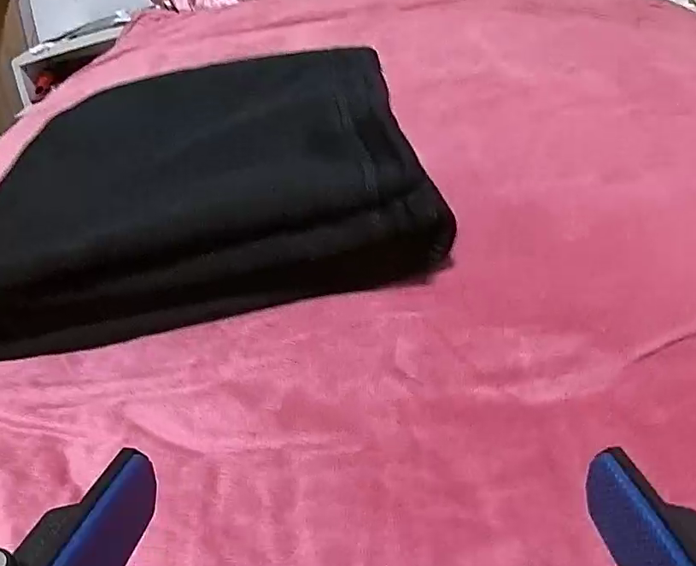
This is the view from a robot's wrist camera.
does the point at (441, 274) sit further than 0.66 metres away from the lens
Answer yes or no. no
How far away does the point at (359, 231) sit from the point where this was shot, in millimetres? 259 millimetres
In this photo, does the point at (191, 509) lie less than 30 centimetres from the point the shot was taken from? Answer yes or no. yes
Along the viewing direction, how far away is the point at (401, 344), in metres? 0.243 metres
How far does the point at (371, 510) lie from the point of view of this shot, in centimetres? 18.2 centimetres
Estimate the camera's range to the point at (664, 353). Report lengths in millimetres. 208 millimetres
